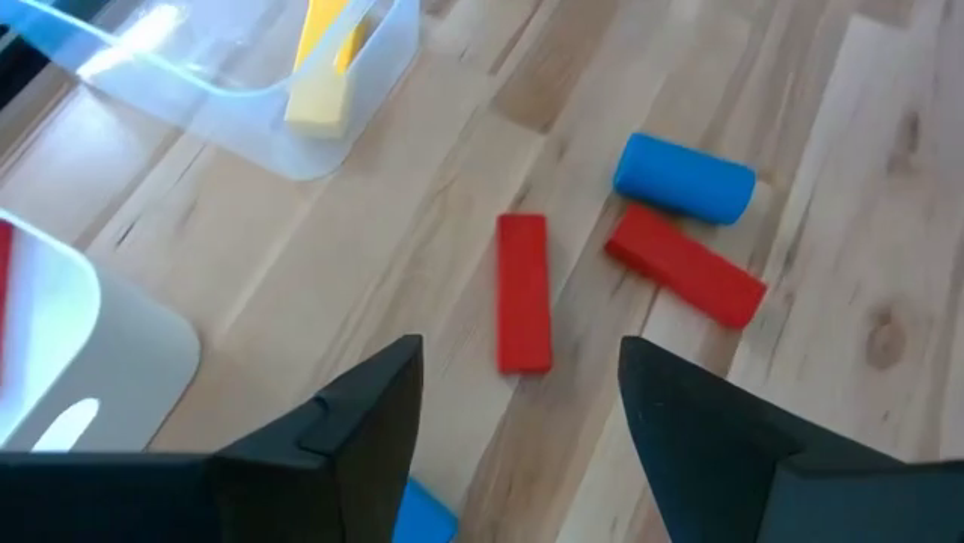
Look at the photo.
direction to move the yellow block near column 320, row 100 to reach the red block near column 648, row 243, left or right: right
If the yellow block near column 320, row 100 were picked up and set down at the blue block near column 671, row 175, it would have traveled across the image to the right.
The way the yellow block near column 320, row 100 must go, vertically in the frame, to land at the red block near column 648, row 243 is down.
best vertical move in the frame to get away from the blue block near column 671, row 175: down
